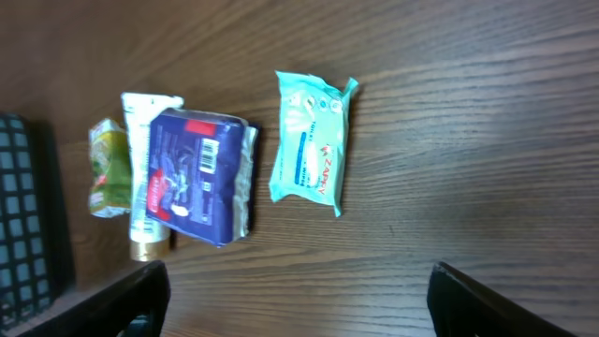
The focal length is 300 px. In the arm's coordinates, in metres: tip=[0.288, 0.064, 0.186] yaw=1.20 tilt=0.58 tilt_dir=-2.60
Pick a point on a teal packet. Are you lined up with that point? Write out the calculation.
Teal packet: pixel (309, 168)
Where the gripper would land: (399, 189)
Error right in the image: about -0.076 m
Error up in the image: about 0.017 m
Image right, in the arm's axes = (cos(yaw), sin(yaw)) = (cos(1.20), sin(1.20)) = (0.362, 0.932)
Image up, in the arm's axes = (-sin(yaw), cos(yaw)) = (-0.932, 0.362)
Move = error right * image right + error up * image up = -0.076 * (0.362, 0.932) + 0.017 * (-0.932, 0.362) = (-0.043, -0.065) m
Target = tip + move = (0.288, 0.064) + (-0.043, -0.065) = (0.245, -0.001) m
Distance to move = sqrt((-0.043)^2 + (-0.065)^2) = 0.078 m
Lined up (within 0.02 m)? 0.078 >= 0.02, so no
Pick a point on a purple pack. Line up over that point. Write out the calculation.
Purple pack: pixel (202, 141)
Where the gripper would land: (399, 189)
Error right in the image: about -0.179 m
Error up in the image: about 0.041 m
Image right, in the arm's axes = (cos(yaw), sin(yaw)) = (cos(1.20), sin(1.20)) = (0.362, 0.932)
Image up, in the arm's axes = (-sin(yaw), cos(yaw)) = (-0.932, 0.362)
Move = error right * image right + error up * image up = -0.179 * (0.362, 0.932) + 0.041 * (-0.932, 0.362) = (-0.103, -0.152) m
Target = tip + move = (0.288, 0.064) + (-0.103, -0.152) = (0.185, -0.088) m
Distance to move = sqrt((-0.103)^2 + (-0.152)^2) = 0.184 m
Lined up to begin with (within 0.02 m)? 0.184 >= 0.02, so no
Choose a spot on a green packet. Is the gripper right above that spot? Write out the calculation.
Green packet: pixel (109, 148)
Where the gripper would land: (399, 189)
Error right in the image: about -0.363 m
Error up in the image: about 0.031 m
Image right, in the arm's axes = (cos(yaw), sin(yaw)) = (cos(1.20), sin(1.20)) = (0.362, 0.932)
Image up, in the arm's axes = (-sin(yaw), cos(yaw)) = (-0.932, 0.362)
Move = error right * image right + error up * image up = -0.363 * (0.362, 0.932) + 0.031 * (-0.932, 0.362) = (-0.160, -0.327) m
Target = tip + move = (0.288, 0.064) + (-0.160, -0.327) = (0.128, -0.263) m
Distance to move = sqrt((-0.160)^2 + (-0.327)^2) = 0.364 m
Lined up (within 0.02 m)? 0.364 >= 0.02, so no
